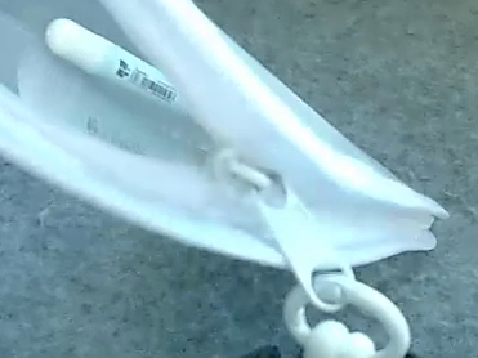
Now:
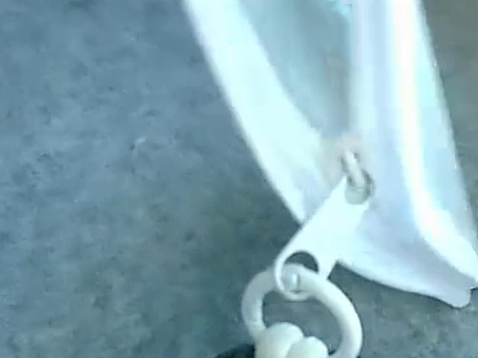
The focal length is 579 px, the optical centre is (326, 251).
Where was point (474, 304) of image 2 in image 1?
[424, 270]
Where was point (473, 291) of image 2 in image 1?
[420, 256]
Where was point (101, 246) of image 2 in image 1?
[29, 339]
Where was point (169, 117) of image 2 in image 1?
hidden
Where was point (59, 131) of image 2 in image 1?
out of view
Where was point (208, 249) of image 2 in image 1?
[139, 304]
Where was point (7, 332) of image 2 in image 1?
out of view
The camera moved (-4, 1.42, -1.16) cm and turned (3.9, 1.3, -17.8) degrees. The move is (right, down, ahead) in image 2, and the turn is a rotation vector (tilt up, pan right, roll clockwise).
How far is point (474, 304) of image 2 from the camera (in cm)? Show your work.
Match in image 1: (424, 270)
Lens distortion: small
With the camera's turn undone = (424, 270) rotated by (-3.9, -1.3, 17.8) degrees = (395, 336)
Parallax in x = 395 − 474 = -79 px
Pixels from centre = 395 − 326 = 69 px
Depth = (focal length × move right − pixels from centre × move ahead) / parallax = (579 × (-4) − 69 × (-1.16)) / (-79) = (-2316 − (-80.04)) / (-79) = -2235.96 / (-79) = 28.3 cm
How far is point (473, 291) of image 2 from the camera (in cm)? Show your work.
Match in image 1: (420, 256)
Lens distortion: small
With the camera's turn undone = (420, 256) rotated by (-3.9, -1.3, 17.8) degrees = (395, 321)
Parallax in x = 395 − 473 = -78 px
Pixels from centre = 395 − 326 = 69 px
Depth = (focal length × move right − pixels from centre × move ahead) / parallax = (579 × (-4) − 69 × (-1.16)) / (-78) = (-2316 − (-80.04)) / (-78) = -2235.96 / (-78) = 28.7 cm
